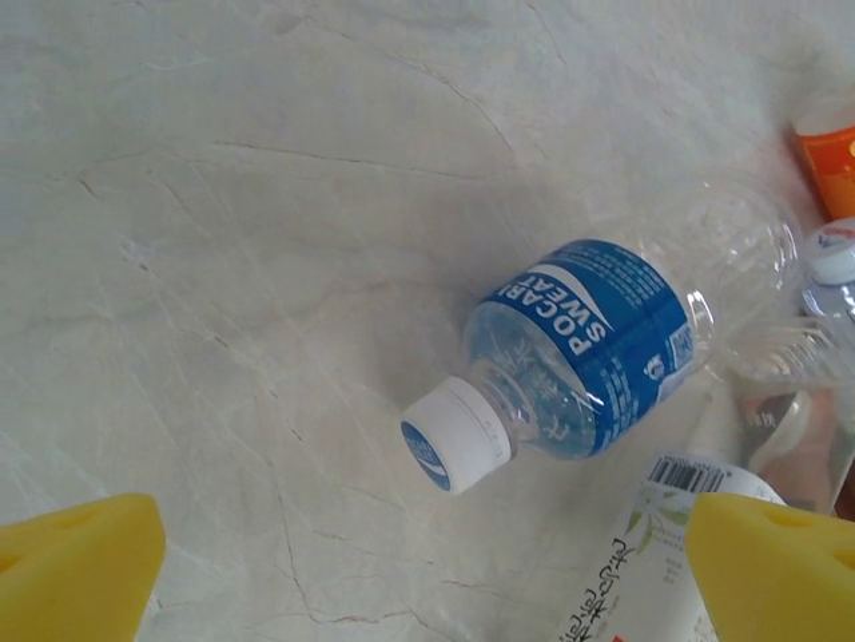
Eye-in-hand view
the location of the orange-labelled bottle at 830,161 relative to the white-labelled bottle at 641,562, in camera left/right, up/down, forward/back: 5.6 inches right, 6.3 inches up and 4.1 inches forward
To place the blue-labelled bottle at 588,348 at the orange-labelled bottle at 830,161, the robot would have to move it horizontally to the right in the image.
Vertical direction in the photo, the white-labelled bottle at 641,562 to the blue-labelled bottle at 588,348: up.
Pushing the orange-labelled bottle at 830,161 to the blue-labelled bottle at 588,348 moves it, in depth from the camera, closer
